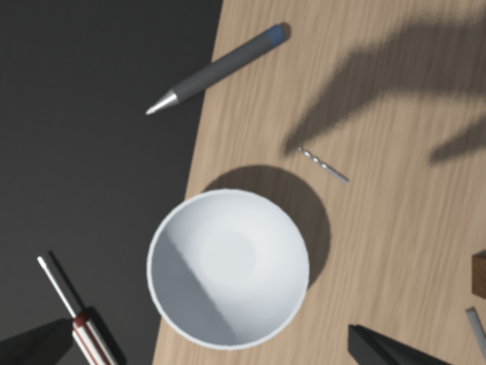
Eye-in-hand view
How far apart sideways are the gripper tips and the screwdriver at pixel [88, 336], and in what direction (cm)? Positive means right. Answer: -11.5
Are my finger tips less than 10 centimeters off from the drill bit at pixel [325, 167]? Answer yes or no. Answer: No
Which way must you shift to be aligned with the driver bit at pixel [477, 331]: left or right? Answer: right
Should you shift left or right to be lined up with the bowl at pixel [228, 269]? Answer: right
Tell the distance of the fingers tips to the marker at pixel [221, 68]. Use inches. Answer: 8.9
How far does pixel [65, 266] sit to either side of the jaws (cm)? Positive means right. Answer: -14.3
